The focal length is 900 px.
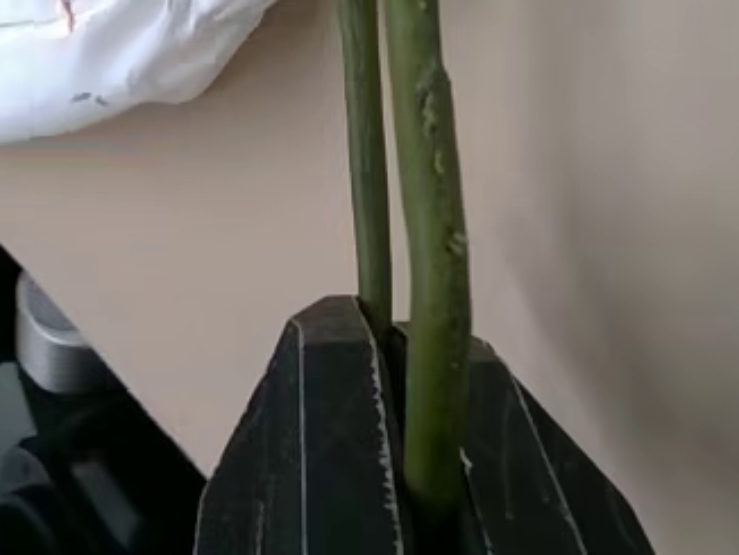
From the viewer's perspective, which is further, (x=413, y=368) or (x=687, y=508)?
(x=687, y=508)

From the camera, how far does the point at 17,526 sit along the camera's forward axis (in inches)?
14.07

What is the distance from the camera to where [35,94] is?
17.5cm

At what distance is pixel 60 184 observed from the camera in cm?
18.6

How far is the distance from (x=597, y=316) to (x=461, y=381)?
6.7 centimetres

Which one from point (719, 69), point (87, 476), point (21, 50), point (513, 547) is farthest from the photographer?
point (87, 476)

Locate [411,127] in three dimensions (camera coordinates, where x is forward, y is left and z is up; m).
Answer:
(0.061, -0.003, 0.010)

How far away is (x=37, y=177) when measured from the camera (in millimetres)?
192

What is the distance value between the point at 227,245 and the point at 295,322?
0.075m

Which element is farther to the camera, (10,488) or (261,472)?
(10,488)

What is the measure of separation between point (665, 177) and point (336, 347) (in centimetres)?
6.2

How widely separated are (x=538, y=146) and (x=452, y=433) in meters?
0.074

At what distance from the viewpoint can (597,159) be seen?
12.4 cm

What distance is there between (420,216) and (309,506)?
0.021 m

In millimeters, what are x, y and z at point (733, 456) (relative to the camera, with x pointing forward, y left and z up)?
(117, -46, -23)

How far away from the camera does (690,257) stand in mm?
118

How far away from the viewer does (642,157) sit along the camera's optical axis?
0.120 metres

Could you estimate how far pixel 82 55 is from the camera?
0.164 metres

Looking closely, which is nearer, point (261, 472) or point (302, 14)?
point (261, 472)

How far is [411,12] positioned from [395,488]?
33mm

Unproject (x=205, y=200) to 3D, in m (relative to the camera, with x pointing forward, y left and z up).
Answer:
(0.156, 0.029, 0.013)

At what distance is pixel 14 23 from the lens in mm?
179

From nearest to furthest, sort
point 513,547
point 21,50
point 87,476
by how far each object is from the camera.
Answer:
1. point 513,547
2. point 21,50
3. point 87,476
